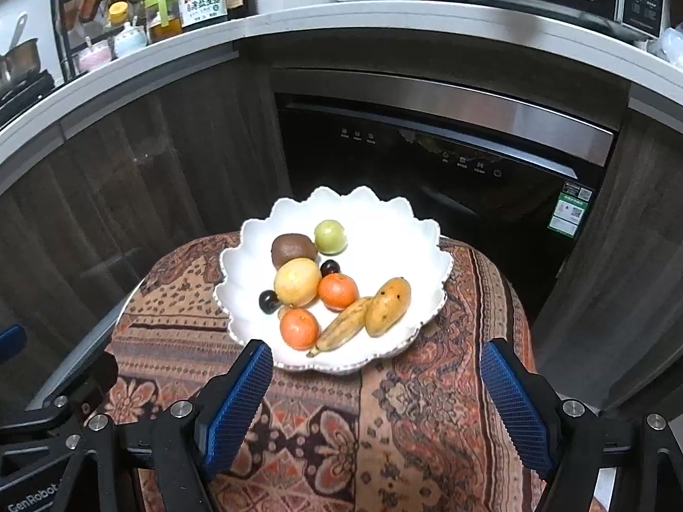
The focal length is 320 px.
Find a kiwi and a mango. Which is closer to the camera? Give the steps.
Kiwi: pixel (292, 248), depth ≈ 41.1 cm
Mango: pixel (388, 306), depth ≈ 34.5 cm
Depths: 34.5 < 41.1
Closer: mango
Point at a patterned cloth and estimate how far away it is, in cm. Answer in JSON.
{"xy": [360, 444], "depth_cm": 28.2}
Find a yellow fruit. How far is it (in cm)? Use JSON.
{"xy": [297, 281], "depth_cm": 37.1}
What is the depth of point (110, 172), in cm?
37.7
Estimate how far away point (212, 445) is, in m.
0.06
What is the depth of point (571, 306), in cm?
49.9
